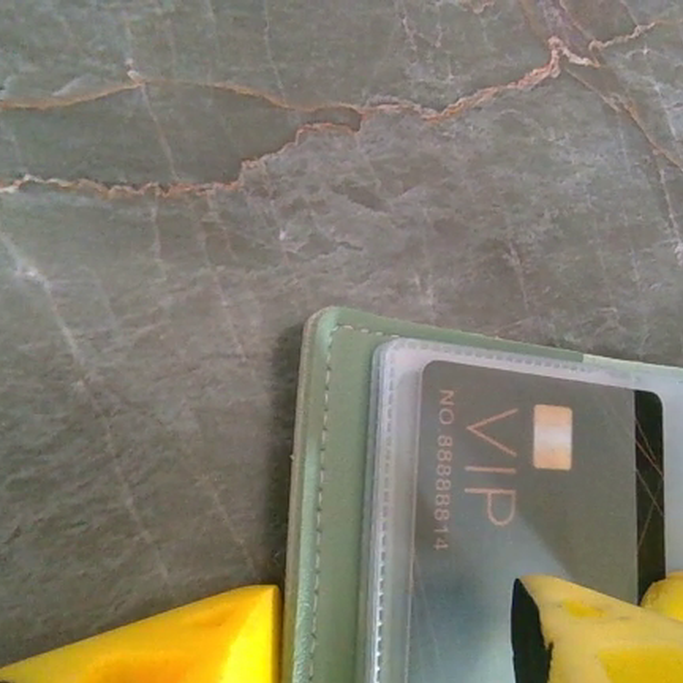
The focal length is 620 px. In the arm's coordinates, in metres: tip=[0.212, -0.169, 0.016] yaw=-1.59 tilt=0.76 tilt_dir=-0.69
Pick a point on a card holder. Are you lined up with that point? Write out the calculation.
Card holder: at (323, 476)
Where the gripper would land if lowered vertically: (404, 611)
Offset right in the image ≈ -0.012 m
Offset up in the image ≈ 0.020 m
Image right, in the arm's axes = (cos(yaw), sin(yaw)) = (cos(-1.59), sin(-1.59)) = (-0.019, -1.000)
Image up, in the arm's axes = (-sin(yaw), cos(yaw)) = (1.000, -0.019)
Move = offset right · image right + offset up · image up = -0.012 · (-0.019, -1.000) + 0.020 · (1.000, -0.019) = (0.020, 0.012) m
Target = tip + move = (0.212, -0.169) + (0.020, 0.012) = (0.232, -0.157) m
Length of the move = √(0.020² + 0.012²) = 0.023 m
Lined up (within 0.02 m)? 0.023 ≥ 0.02, so no
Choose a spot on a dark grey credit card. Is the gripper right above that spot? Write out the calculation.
Dark grey credit card: at (547, 476)
Where the gripper would land if lowered vertically: (404, 611)
Offset right in the image ≈ 0.027 m
Offset up in the image ≈ 0.019 m
Image right, in the arm's axes = (cos(yaw), sin(yaw)) = (cos(-1.59), sin(-1.59)) = (-0.019, -1.000)
Image up, in the arm's axes = (-sin(yaw), cos(yaw)) = (1.000, -0.019)
Move = offset right · image right + offset up · image up = 0.027 · (-0.019, -1.000) + 0.019 · (1.000, -0.019) = (0.018, -0.027) m
Target = tip + move = (0.212, -0.169) + (0.018, -0.027) = (0.230, -0.196) m
Length of the move = √(0.018² + (-0.027)²) = 0.032 m
Lined up (within 0.02 m)? 0.032 ≥ 0.02, so no
